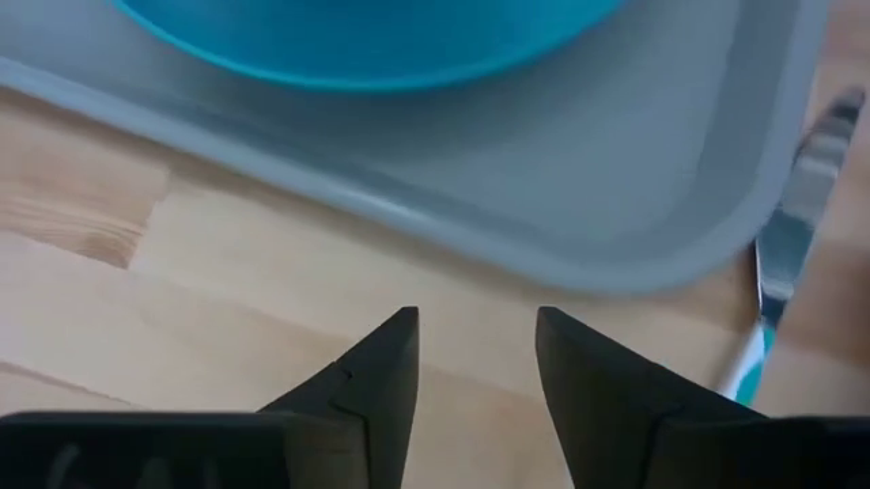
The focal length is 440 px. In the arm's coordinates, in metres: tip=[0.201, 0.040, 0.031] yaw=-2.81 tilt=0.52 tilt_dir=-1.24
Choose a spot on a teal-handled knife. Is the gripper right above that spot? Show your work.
Teal-handled knife: at (789, 231)
Going straight down, the gripper lands at: (466, 320)
Error right in the picture ≈ 0.117 m
Error up in the picture ≈ 0.033 m
Picture right, in the arm's axes = (cos(yaw), sin(yaw)) = (cos(-2.81), sin(-2.81)) = (-0.946, -0.326)
Picture up, in the arm's axes = (-sin(yaw), cos(yaw)) = (0.326, -0.946)
Move = error right × picture right + error up × picture up = 0.117 × (-0.946, -0.326) + 0.033 × (0.326, -0.946) = (-0.100, -0.069) m
Target = tip + move = (0.201, 0.040) + (-0.100, -0.069) = (0.101, -0.029) m
Length of the move = √((-0.100)² + (-0.069)²) = 0.121 m
Lined up (within 0.02 m)? 0.121 ≥ 0.02, so no
